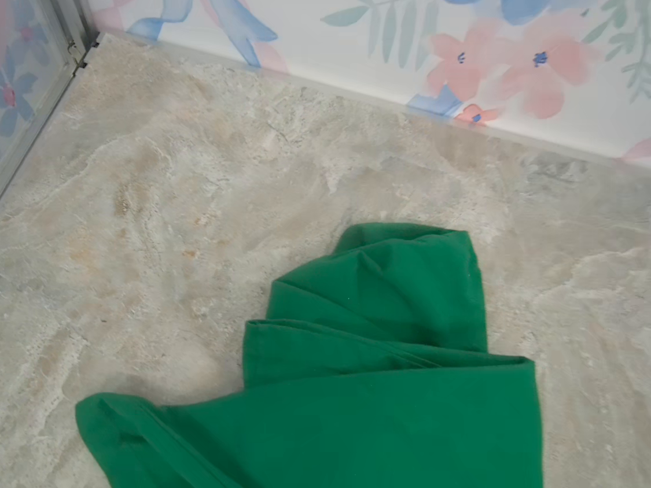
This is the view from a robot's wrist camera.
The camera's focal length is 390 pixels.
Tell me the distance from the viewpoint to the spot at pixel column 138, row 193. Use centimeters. Estimated at 31.4cm.
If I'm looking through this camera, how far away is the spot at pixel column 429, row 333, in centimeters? The depth is 27.7cm.
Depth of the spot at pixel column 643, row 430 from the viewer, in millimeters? Roughly 299mm.
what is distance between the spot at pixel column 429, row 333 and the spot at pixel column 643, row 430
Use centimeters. Around 18.0cm, point to point.
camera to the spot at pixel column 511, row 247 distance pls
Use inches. The depth is 14.0in.
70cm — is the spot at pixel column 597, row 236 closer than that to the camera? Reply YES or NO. YES.
